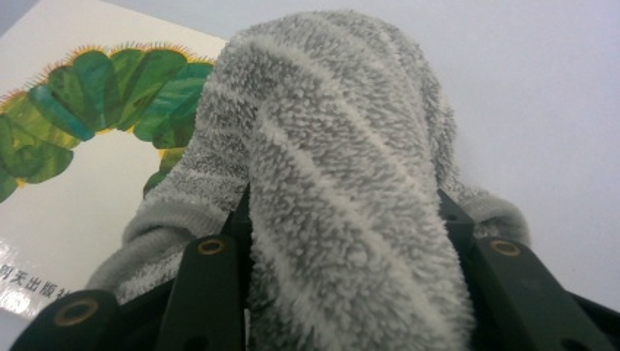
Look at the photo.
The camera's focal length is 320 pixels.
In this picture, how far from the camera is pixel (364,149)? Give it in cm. 6 cm
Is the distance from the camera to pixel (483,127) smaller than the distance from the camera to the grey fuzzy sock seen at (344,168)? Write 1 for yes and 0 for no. 0
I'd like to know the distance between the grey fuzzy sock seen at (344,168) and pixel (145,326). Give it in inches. 2 in
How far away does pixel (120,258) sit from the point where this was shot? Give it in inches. 3 in
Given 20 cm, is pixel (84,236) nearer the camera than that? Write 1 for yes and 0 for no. 1
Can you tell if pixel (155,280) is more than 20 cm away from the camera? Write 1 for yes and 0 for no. 0
